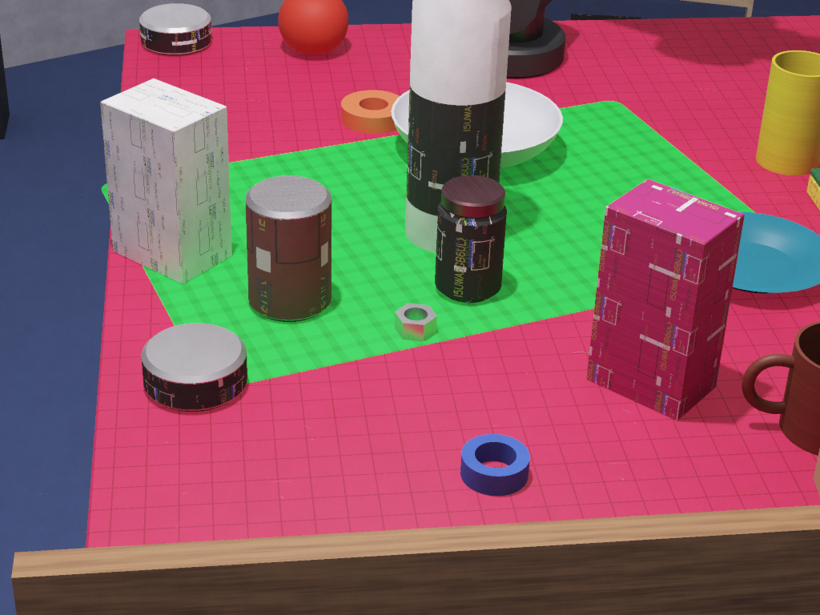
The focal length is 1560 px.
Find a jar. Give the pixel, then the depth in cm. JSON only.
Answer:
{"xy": [470, 239], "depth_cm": 136.1}

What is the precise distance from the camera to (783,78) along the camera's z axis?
5.202 ft

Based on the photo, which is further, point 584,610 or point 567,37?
point 567,37

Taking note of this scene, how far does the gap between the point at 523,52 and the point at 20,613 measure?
1.13 metres

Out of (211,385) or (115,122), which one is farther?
(115,122)

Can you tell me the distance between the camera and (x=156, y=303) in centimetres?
138.7

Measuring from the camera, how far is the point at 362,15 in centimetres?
429.7

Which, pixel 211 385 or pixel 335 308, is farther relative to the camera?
pixel 335 308

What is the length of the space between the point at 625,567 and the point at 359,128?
90.9 cm

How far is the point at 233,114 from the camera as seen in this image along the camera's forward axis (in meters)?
1.72

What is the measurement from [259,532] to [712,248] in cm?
40.2

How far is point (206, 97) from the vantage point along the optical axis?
175.1 centimetres

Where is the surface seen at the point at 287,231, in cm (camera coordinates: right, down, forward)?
(-10.3, -6.4, 131.5)

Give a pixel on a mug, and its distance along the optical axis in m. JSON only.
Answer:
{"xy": [797, 391], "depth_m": 1.221}

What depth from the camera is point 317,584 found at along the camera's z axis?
838 mm

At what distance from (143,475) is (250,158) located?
52.7 centimetres

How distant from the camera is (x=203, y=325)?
4.254 feet

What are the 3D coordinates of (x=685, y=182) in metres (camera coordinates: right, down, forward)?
(0.285, -0.130, 1.612)

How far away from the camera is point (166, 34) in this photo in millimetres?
1825
